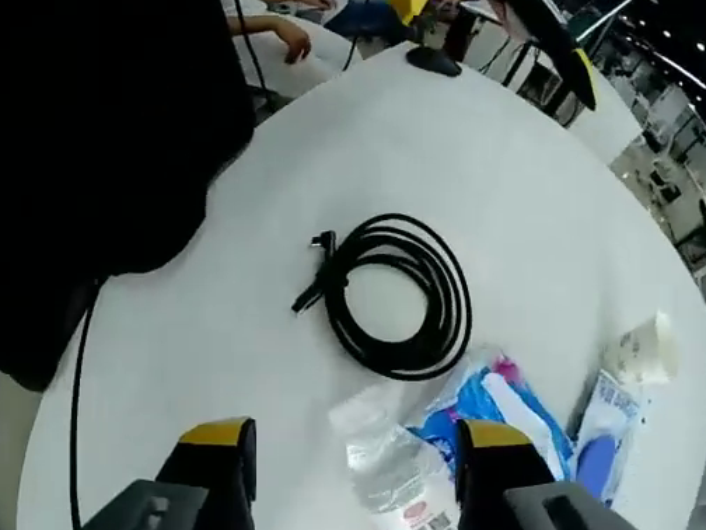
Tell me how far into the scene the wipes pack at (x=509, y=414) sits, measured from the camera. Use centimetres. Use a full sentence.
The depth at the wipes pack at (x=509, y=414) is 15.5 centimeters.
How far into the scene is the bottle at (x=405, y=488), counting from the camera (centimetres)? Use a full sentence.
The bottle at (x=405, y=488) is at a depth of 12.2 centimeters.
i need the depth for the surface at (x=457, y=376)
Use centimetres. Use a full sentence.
The surface at (x=457, y=376) appears at a camera distance of 17.8 centimeters.
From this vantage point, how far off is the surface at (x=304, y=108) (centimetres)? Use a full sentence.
From where the picture was taken, the surface at (x=304, y=108) is about 31.7 centimeters away.
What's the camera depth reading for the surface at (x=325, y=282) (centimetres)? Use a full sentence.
The surface at (x=325, y=282) sits 21.2 centimeters from the camera.
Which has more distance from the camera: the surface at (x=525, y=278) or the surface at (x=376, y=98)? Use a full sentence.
Looking at the surface at (x=376, y=98) and the surface at (x=525, y=278), the one further back is the surface at (x=376, y=98).
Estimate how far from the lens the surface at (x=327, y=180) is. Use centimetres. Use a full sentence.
The range from the camera to the surface at (x=327, y=180) is 26.9 centimeters.
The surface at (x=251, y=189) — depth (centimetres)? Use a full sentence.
Relative to the camera, the surface at (x=251, y=189) sits at a depth of 25.1 centimeters.
